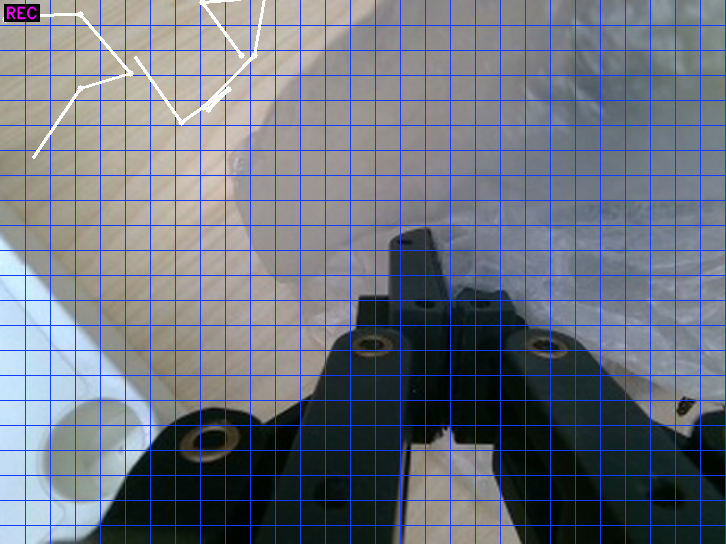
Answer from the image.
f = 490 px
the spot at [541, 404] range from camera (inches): 2.5
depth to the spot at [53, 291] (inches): 3.7
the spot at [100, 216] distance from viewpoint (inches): 7.5
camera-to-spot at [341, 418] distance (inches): 2.4
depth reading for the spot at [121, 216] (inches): 7.5
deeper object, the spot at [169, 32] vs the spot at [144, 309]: spot at [169, 32]
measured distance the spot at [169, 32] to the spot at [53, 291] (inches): 6.9
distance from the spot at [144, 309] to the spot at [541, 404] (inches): 5.9
